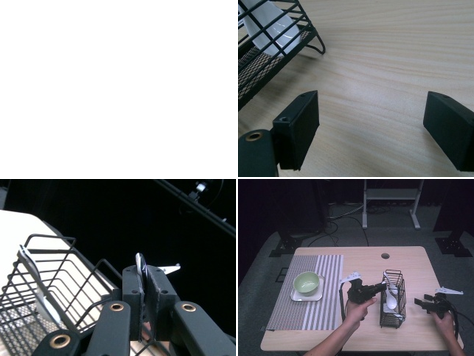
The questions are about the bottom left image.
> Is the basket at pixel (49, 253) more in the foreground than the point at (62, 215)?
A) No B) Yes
B
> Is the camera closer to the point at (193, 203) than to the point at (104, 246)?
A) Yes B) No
A
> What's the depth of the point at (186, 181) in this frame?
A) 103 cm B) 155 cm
A
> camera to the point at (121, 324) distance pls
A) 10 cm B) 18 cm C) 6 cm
C
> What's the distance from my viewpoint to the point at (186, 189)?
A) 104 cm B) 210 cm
A
